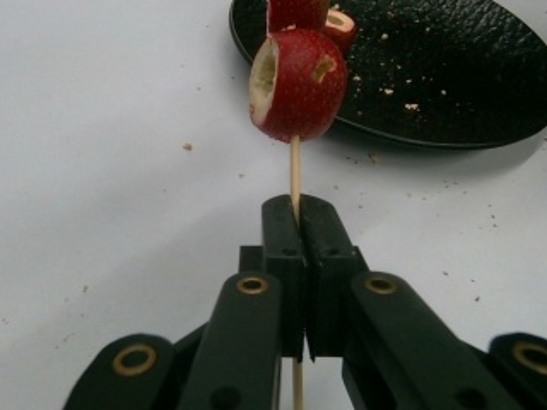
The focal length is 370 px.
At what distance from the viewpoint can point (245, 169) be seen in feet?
0.604

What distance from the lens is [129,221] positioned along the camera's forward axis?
0.520 feet

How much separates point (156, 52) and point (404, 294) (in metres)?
0.221

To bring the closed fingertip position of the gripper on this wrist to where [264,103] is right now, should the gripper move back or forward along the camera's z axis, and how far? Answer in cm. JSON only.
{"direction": "back", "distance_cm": 1.9}

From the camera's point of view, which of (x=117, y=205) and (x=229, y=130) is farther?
(x=229, y=130)

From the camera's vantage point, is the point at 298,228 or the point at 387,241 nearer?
the point at 298,228

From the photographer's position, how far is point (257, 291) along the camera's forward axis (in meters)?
0.070

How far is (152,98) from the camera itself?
0.676ft

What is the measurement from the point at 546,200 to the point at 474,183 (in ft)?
0.124

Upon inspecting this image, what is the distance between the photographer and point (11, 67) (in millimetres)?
207

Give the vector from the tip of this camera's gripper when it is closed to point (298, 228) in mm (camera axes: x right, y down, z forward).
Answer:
(2, -2, -20)

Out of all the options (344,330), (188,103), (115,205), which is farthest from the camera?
(188,103)

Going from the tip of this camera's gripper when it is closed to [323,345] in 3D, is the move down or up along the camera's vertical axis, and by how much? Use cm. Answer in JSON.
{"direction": "down", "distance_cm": 2.3}

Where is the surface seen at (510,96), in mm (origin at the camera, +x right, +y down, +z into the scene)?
(140, -64, 225)

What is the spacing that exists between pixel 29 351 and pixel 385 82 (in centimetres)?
22.1

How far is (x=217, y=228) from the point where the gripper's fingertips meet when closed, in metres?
0.057

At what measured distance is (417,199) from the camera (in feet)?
0.615

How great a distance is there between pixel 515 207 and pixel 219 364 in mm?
193

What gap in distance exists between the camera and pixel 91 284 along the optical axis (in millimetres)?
140

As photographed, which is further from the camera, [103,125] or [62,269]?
[103,125]

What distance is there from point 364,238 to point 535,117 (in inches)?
4.88

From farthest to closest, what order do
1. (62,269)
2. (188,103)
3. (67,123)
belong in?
(188,103) → (67,123) → (62,269)

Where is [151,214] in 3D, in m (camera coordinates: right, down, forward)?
(-0.054, 0.004, 0.162)

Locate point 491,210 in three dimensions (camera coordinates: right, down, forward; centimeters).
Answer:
(10.9, 0.3, 19.0)

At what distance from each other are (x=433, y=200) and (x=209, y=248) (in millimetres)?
113

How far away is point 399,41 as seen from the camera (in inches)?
10.19

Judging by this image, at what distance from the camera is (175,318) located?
5.40 inches
